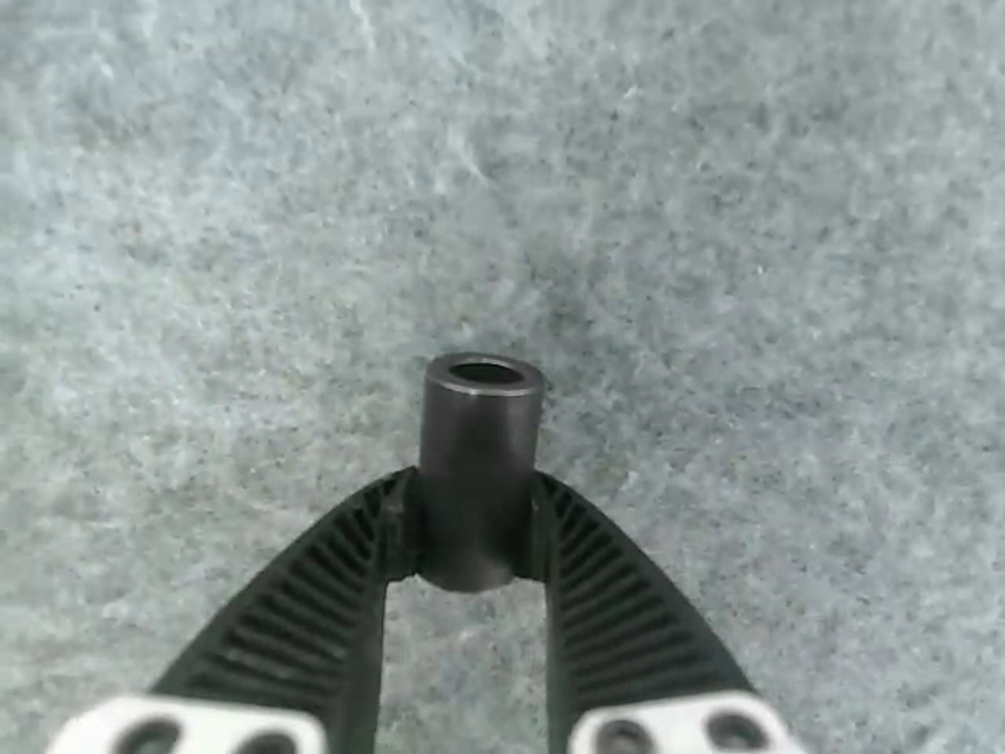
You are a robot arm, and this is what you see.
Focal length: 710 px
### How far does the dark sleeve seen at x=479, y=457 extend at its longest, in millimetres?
40 mm

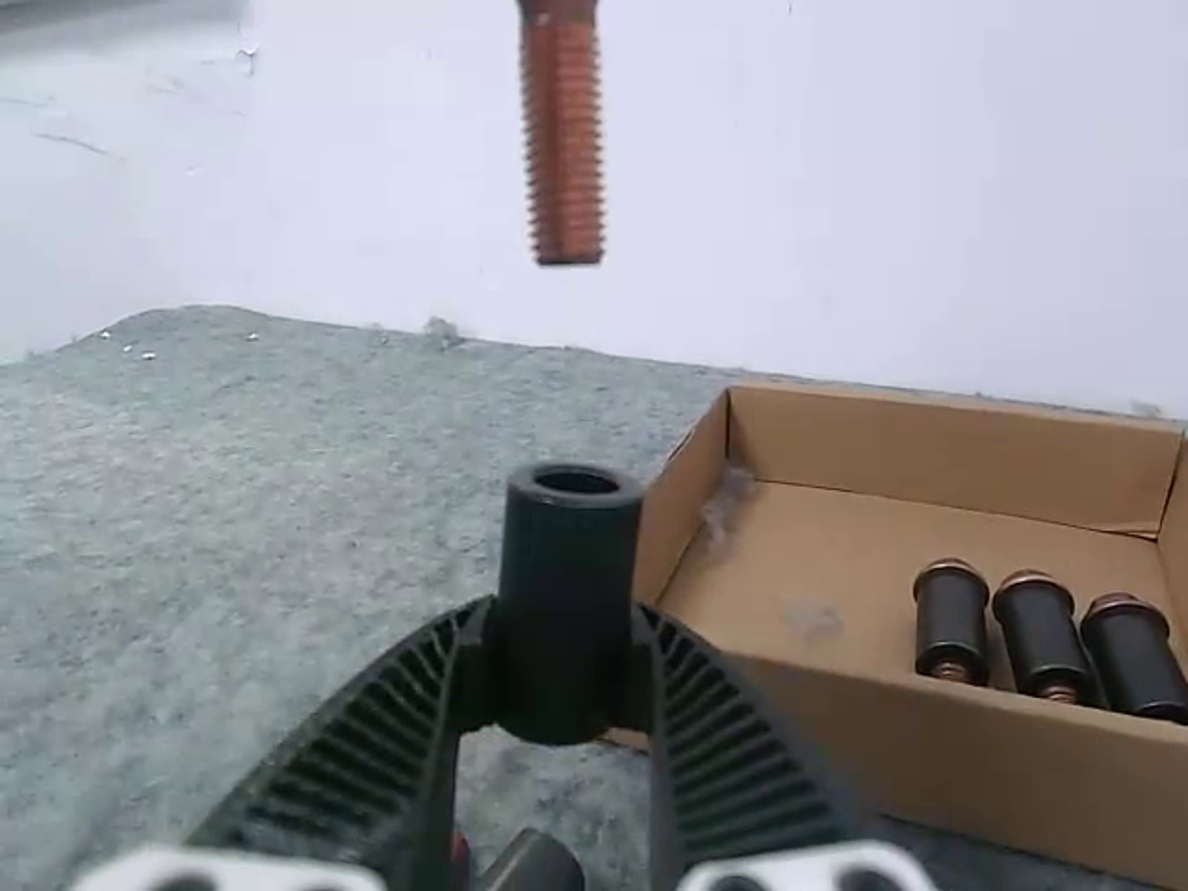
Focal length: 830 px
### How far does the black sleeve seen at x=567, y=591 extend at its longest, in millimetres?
39 mm

